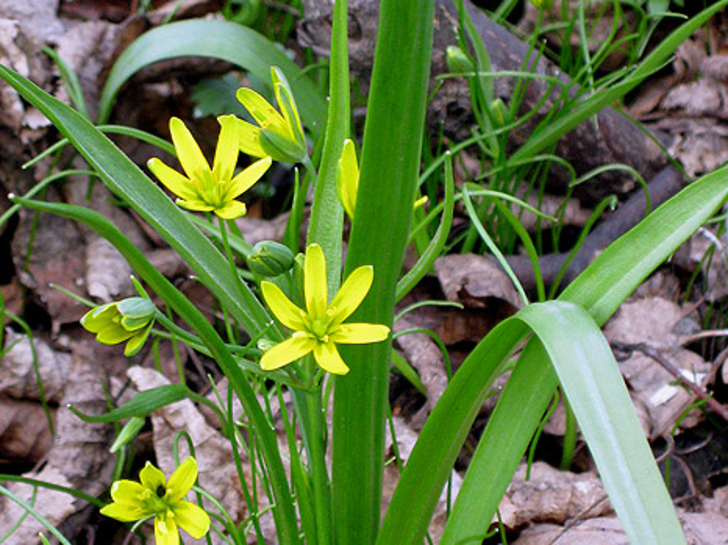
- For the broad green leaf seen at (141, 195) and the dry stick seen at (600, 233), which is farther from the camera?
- Probably the dry stick.
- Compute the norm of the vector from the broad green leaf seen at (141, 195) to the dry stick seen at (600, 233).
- About 15.3 cm.
